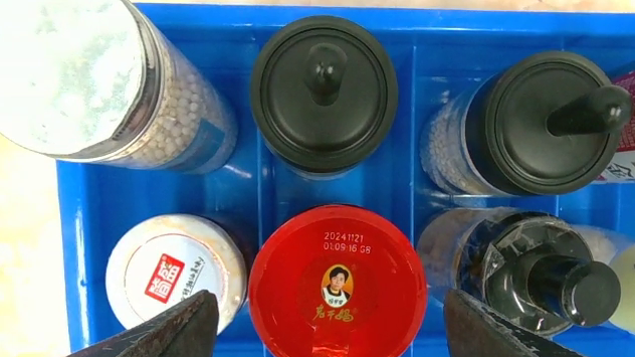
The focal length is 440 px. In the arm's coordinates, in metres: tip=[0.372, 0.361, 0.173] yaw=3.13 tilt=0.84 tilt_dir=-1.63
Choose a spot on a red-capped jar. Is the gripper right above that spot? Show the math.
Red-capped jar: pixel (337, 276)
Going straight down, the gripper lands at: (329, 292)
Gap right in the picture ≈ 0.003 m
Gap up in the picture ≈ 0.007 m
Picture right, in the arm's axes = (cos(yaw), sin(yaw)) = (cos(3.13), sin(3.13)) = (-1.000, 0.012)
Picture up, in the arm's axes = (-sin(yaw), cos(yaw)) = (-0.012, -1.000)
Move = gap right × picture right + gap up × picture up = 0.003 × (-1.000, 0.012) + 0.007 × (-0.012, -1.000) = (-0.003, -0.007) m
Goal = tip + move = (0.372, 0.361) + (-0.003, -0.007) = (0.369, 0.354) m
Distance to move = √((-0.003)² + (-0.007)²) = 0.008 m
Lined up (within 0.02 m)? 0.008 < 0.02, so yes
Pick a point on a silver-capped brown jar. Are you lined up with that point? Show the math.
Silver-capped brown jar: pixel (85, 86)
Going straight down, the gripper lands at: (329, 292)
Gap right in the picture ≈ -0.075 m
Gap up in the picture ≈ 0.068 m
Picture right, in the arm's axes = (cos(yaw), sin(yaw)) = (cos(3.13), sin(3.13)) = (-1.000, 0.012)
Picture up, in the arm's axes = (-sin(yaw), cos(yaw)) = (-0.012, -1.000)
Move = gap right × picture right + gap up × picture up = -0.075 × (-1.000, 0.012) + 0.068 × (-0.012, -1.000) = (0.074, -0.069) m
Goal = tip + move = (0.372, 0.361) + (0.074, -0.069) = (0.446, 0.292) m
Distance to move = √(0.074² + (-0.069)²) = 0.101 m
Lined up (within 0.02 m)? 0.101 ≥ 0.02, so no
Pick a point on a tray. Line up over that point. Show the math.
Tray: pixel (452, 46)
Going straight down, the gripper lands at: (329, 292)
Gap right in the picture ≈ 0.067 m
Gap up in the picture ≈ 0.119 m
Picture right, in the arm's axes = (cos(yaw), sin(yaw)) = (cos(3.13), sin(3.13)) = (-1.000, 0.012)
Picture up, in the arm's axes = (-sin(yaw), cos(yaw)) = (-0.012, -1.000)
Move = gap right × picture right + gap up × picture up = 0.067 × (-1.000, 0.012) + 0.119 × (-0.012, -1.000) = (-0.068, -0.118) m
Goal = tip + move = (0.372, 0.361) + (-0.068, -0.118) = (0.304, 0.243) m
Distance to move = √((-0.068)² + (-0.118)²) = 0.136 m
Lined up to begin with (within 0.02 m)? 0.136 ≥ 0.02, so no
